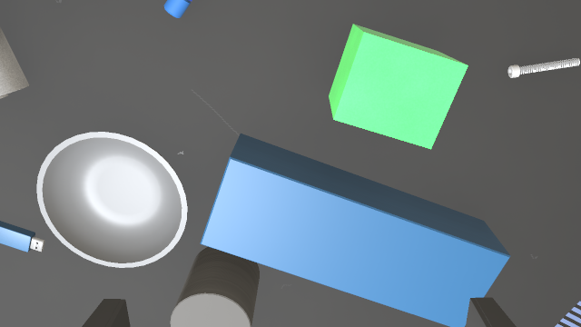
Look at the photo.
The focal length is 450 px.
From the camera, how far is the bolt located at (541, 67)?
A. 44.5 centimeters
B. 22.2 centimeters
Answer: B
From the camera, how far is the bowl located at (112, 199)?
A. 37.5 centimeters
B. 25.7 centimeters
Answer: B
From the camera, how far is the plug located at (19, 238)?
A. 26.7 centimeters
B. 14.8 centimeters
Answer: A
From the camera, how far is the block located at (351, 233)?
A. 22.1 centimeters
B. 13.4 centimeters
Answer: A
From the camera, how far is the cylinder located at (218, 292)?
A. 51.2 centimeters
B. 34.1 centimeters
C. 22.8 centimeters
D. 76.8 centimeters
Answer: C
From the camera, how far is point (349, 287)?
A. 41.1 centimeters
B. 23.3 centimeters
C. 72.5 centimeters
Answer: B
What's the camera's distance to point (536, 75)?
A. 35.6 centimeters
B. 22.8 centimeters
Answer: B
